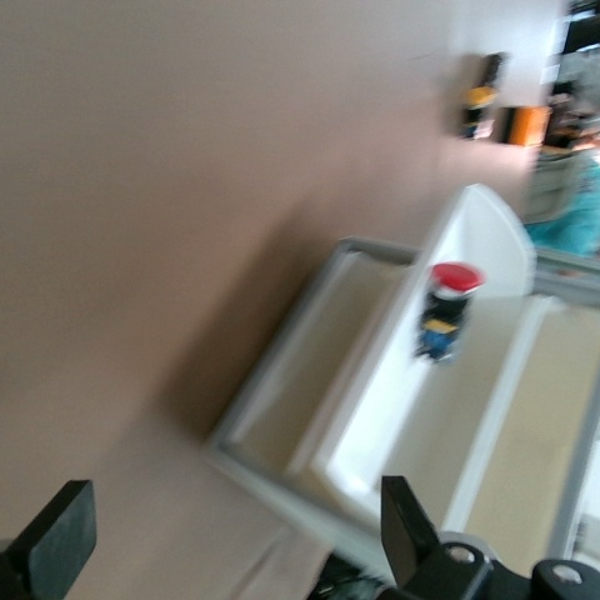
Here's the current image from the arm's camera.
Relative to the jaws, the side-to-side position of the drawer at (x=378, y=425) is 10.0 centimetres to the right.
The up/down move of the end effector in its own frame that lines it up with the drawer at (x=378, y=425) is 6.1 centimetres down.
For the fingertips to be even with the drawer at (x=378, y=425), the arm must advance 24.2 centimetres.
